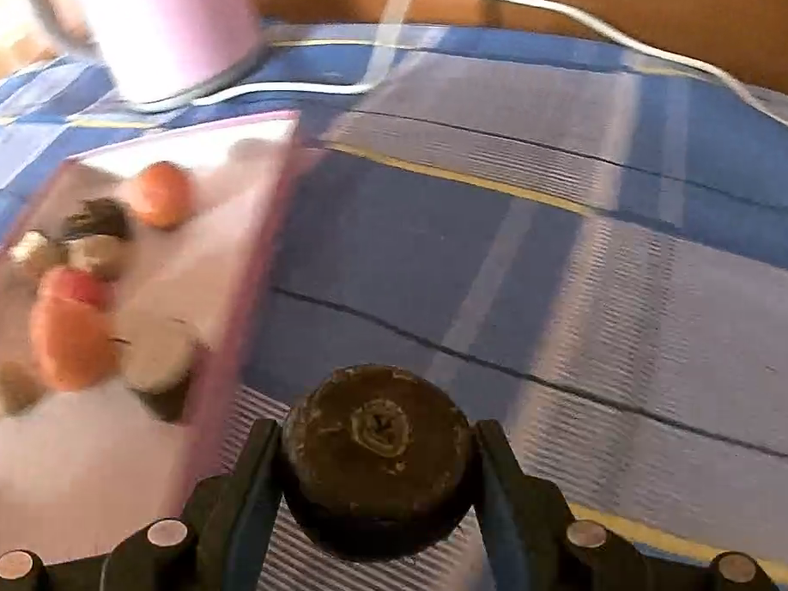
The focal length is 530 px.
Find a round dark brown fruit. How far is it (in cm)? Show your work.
Location: (378, 445)
Edges: (281, 462), (472, 462)
Size in the image = 472 - 281 = 191 px
Actual size ~ 3.8 cm
Distance from the camera = focal length * actual size / size in the image = 530 * 3.8 / 191 = 10.5 cm
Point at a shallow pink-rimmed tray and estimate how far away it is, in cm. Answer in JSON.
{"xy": [59, 480], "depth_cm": 18.8}
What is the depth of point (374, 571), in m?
0.15
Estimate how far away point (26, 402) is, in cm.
21.3
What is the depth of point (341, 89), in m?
0.37
